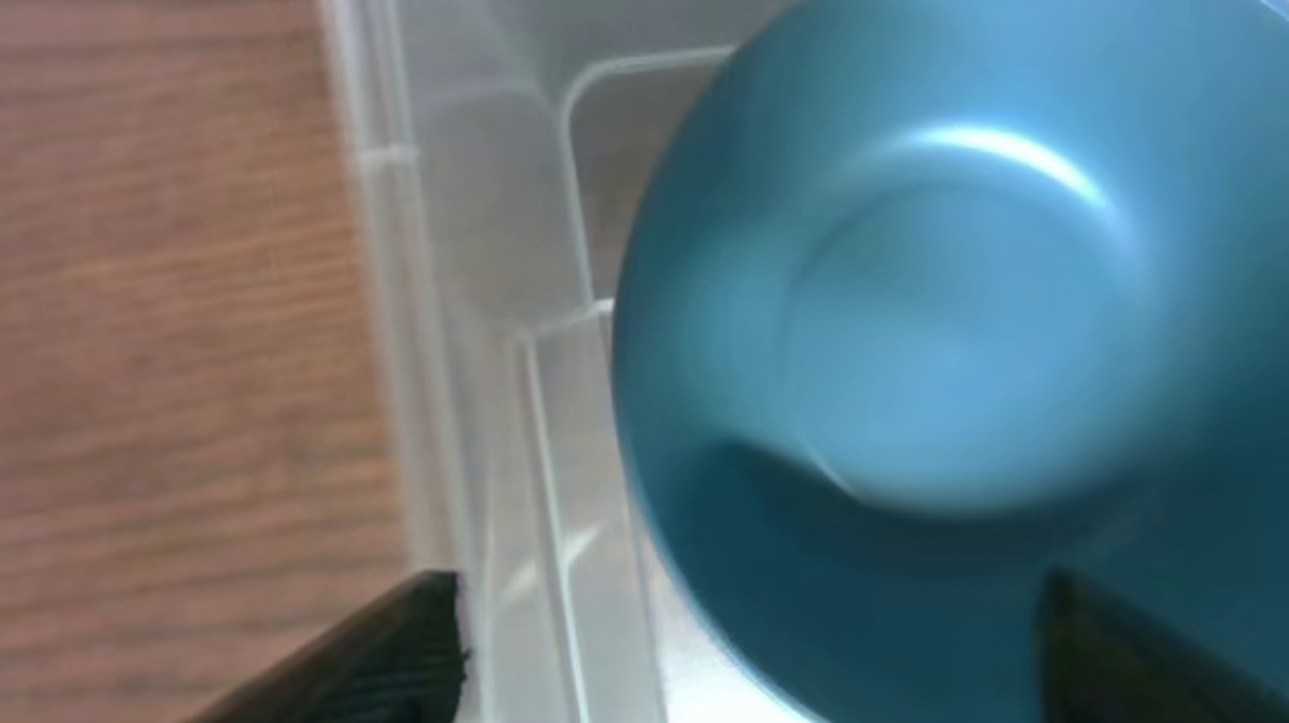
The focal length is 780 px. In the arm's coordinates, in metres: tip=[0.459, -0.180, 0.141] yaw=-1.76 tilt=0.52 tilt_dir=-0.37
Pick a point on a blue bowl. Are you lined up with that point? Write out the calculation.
Blue bowl: at (1040, 317)
Going straight down, the gripper lands at: (693, 519)
Error right in the image ≈ 0.097 m
Error up in the image ≈ 0.045 m
Image right, in the arm's axes = (cos(yaw), sin(yaw)) = (cos(-1.76), sin(-1.76)) = (-0.188, -0.982)
Image up, in the arm's axes = (-sin(yaw), cos(yaw)) = (0.982, -0.188)
Move = error right × image right + error up × image up = 0.097 × (-0.188, -0.982) + 0.045 × (0.982, -0.188) = (0.026, -0.104) m
Goal = tip + move = (0.459, -0.180) + (0.026, -0.104) = (0.485, -0.284) m
Length of the move = √(0.026² + (-0.104)²) = 0.107 m
Lined up (within 0.02 m)? 0.107 ≥ 0.02, so no
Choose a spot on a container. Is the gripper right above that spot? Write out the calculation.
Container: at (538, 22)
Going straight down, the gripper lands at: (693, 519)
Error right in the image ≈ -0.045 m
Error up in the image ≈ 0.136 m
Image right, in the arm's axes = (cos(yaw), sin(yaw)) = (cos(-1.76), sin(-1.76)) = (-0.188, -0.982)
Image up, in the arm's axes = (-sin(yaw), cos(yaw)) = (0.982, -0.188)
Move = error right × image right + error up × image up = -0.045 × (-0.188, -0.982) + 0.136 × (0.982, -0.188) = (0.142, 0.019) m
Goal = tip + move = (0.459, -0.180) + (0.142, 0.019) = (0.601, -0.161) m
Length of the move = √(0.142² + 0.019²) = 0.143 m
Lined up (within 0.02 m)? 0.143 ≥ 0.02, so no
